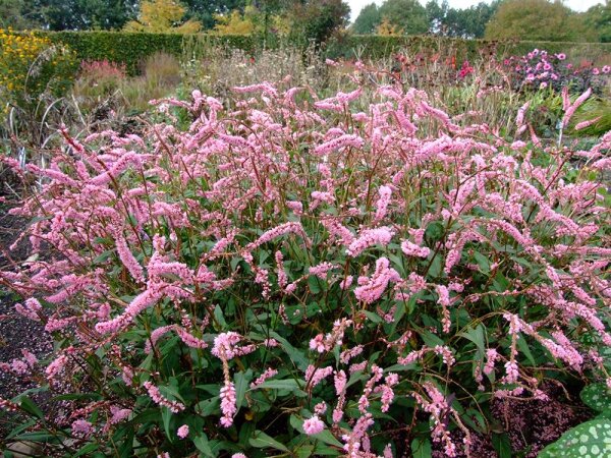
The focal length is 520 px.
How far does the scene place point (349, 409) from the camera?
1.63 m

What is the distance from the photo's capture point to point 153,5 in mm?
31703

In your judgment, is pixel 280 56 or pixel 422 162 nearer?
pixel 422 162

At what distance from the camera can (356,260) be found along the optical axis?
79.0 inches

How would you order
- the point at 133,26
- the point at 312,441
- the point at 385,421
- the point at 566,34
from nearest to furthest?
1. the point at 312,441
2. the point at 385,421
3. the point at 133,26
4. the point at 566,34

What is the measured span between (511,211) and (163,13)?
33.7 meters

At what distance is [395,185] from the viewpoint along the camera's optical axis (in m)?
2.17

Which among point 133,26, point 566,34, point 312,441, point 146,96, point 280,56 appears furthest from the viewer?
point 566,34

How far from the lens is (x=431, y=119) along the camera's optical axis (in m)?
3.88

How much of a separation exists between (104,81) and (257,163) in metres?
11.2

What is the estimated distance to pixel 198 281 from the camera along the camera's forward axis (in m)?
1.41

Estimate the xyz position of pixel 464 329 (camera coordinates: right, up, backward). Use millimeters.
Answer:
(517, -326, -1689)

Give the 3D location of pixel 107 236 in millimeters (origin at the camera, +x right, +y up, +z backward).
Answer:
(-777, -30, -2041)

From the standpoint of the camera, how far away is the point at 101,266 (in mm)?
2273

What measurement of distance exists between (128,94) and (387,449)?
10.7 meters

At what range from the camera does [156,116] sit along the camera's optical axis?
798cm

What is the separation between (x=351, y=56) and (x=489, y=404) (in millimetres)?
16503

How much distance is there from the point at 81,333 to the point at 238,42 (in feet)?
67.2

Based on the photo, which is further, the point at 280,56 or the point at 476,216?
the point at 280,56

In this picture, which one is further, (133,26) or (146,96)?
(133,26)

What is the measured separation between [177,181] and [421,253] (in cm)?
136

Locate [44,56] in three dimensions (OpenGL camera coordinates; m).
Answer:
(-3.73, 2.46, -7.42)

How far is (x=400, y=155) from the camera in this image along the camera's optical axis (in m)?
2.16
